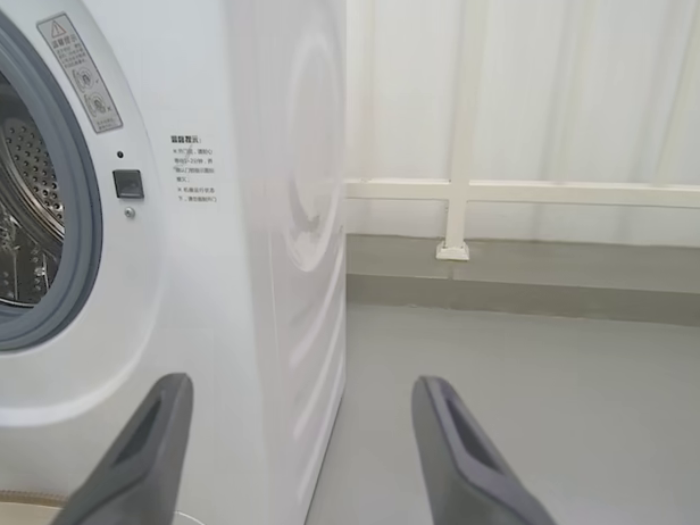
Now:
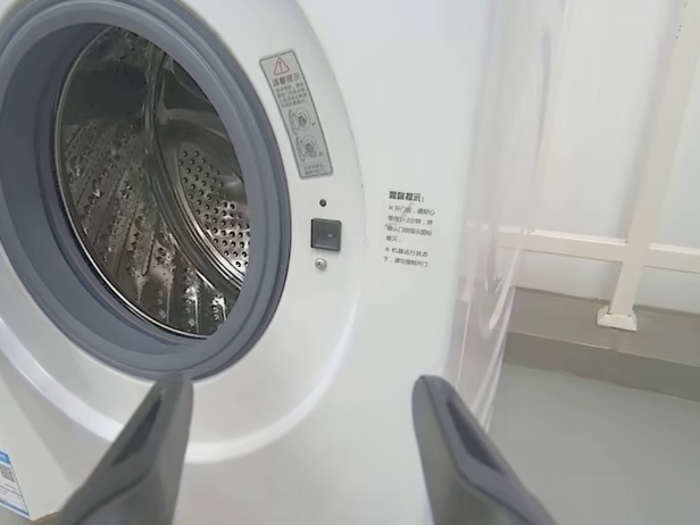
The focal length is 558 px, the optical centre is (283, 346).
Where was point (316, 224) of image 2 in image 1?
[118, 175]
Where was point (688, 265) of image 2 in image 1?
[505, 196]
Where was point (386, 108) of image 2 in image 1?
[153, 61]
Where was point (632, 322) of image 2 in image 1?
[464, 252]
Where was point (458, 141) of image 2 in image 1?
[218, 86]
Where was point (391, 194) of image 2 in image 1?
[173, 139]
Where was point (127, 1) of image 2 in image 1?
out of view
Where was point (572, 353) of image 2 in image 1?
[418, 288]
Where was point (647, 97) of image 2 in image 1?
[453, 47]
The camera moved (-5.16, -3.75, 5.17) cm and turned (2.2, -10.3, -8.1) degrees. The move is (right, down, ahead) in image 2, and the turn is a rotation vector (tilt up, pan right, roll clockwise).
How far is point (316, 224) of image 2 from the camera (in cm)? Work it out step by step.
Same point in image 1: (118, 175)
Lens distortion: small
Without the rotation = (118, 175) rotated by (-2.2, 10.3, 8.1) degrees = (246, 190)
Parallax in x = 246 − 316 = -70 px
Pixels from centre = 246 − 283 = -37 px
Depth = (focal length × move right − pixels from centre × move ahead) / parallax = (558 × (-5.16) − (-37) × 5.17) / (-70) = (-2879.28 − (-191.29)) / (-70) = -2687.99 / (-70) = 38.4 cm
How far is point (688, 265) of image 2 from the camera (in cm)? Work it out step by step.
Same point in image 1: (505, 196)
Lens distortion: too large to triangulate
Depth by eye ≈ 105.4 cm
